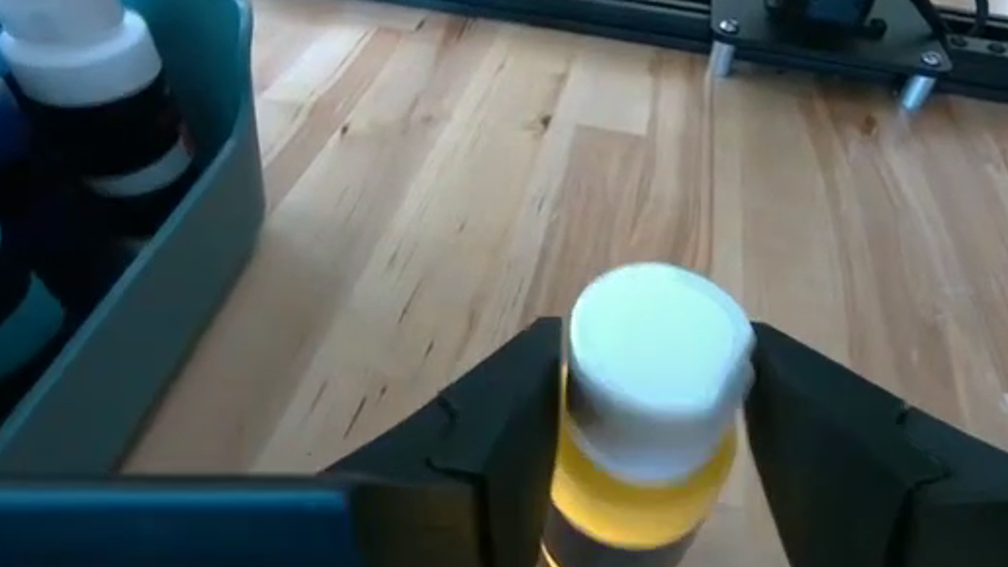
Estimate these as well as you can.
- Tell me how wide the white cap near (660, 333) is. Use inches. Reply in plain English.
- Maybe 1.0 inches.
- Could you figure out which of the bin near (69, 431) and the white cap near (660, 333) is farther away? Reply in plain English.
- The bin sits farther back.
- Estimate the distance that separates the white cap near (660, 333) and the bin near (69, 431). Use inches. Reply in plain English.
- I'd say 5.4 inches.
